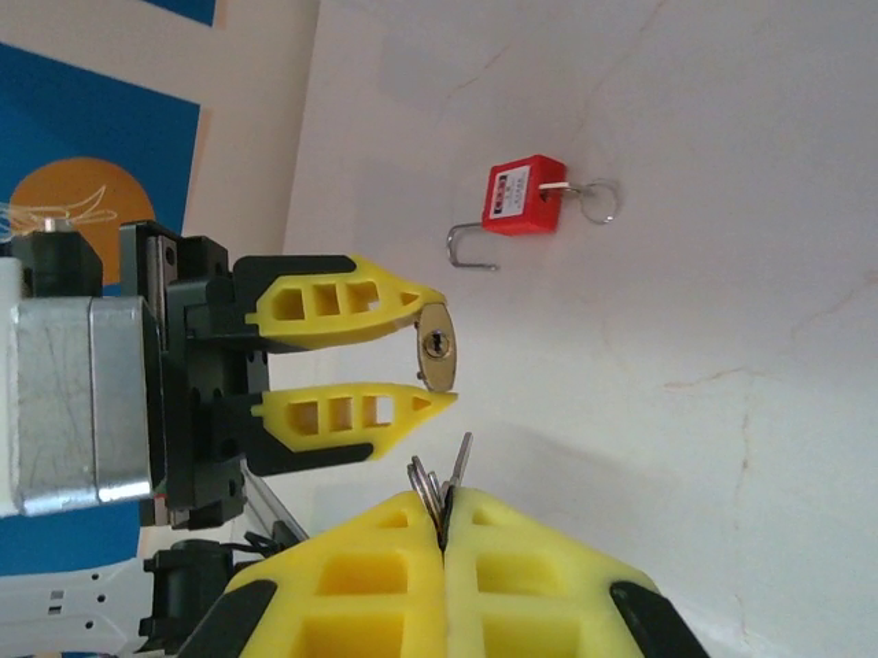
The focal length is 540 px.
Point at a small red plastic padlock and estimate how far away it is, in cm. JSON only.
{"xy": [519, 209], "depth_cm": 29.3}
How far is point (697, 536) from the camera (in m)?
0.209
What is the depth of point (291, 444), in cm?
16.6
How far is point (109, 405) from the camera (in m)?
0.104
